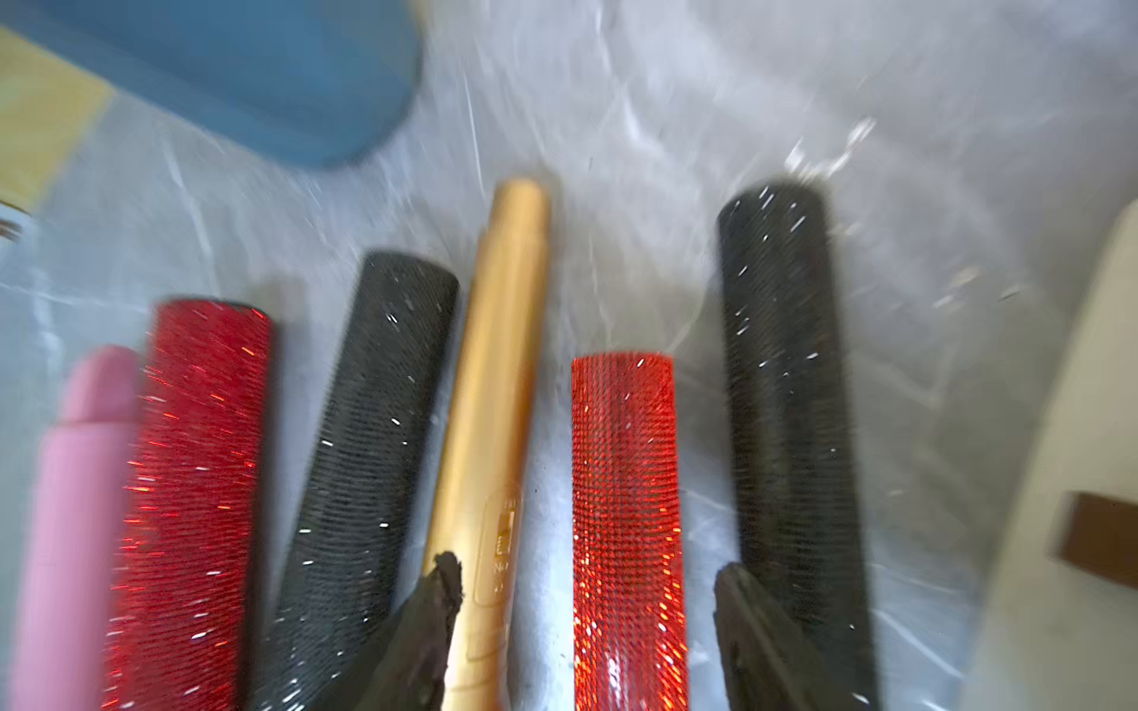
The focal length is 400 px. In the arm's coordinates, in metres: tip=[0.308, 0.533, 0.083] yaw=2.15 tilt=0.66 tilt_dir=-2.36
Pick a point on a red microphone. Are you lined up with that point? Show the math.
Red microphone: at (626, 493)
Spot straight below the gripper: (597, 544)
Error right in the picture ≈ 0.010 m
Error up in the picture ≈ 0.015 m
Picture right, in the arm's axes = (cos(yaw), sin(yaw)) = (cos(2.15), sin(2.15)) = (-0.547, 0.837)
Picture up, in the arm's axes = (-sin(yaw), cos(yaw)) = (-0.837, -0.547)
Move = error right × picture right + error up × picture up = 0.010 × (-0.547, 0.837) + 0.015 × (-0.837, -0.547) = (-0.018, 0.000) m
Target = tip + move = (0.308, 0.533) + (-0.018, 0.000) = (0.290, 0.533) m
Distance to move = √((-0.018)² + 0.000²) = 0.018 m
Lined up (within 0.02 m)? 0.018 < 0.02, so yes
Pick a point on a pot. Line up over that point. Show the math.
Pot: at (277, 81)
Spot straight below the gripper: (597, 544)
Error right in the picture ≈ -0.117 m
Error up in the picture ≈ 0.153 m
Picture right, in the arm's axes = (cos(yaw), sin(yaw)) = (cos(2.15), sin(2.15)) = (-0.547, 0.837)
Picture up, in the arm's axes = (-sin(yaw), cos(yaw)) = (-0.837, -0.547)
Move = error right × picture right + error up × picture up = -0.117 × (-0.547, 0.837) + 0.153 × (-0.837, -0.547) = (-0.064, -0.182) m
Target = tip + move = (0.308, 0.533) + (-0.064, -0.182) = (0.244, 0.351) m
Distance to move = √((-0.064)² + (-0.182)²) = 0.193 m
Lined up before moving (within 0.02 m)? 0.193 ≥ 0.02, so no
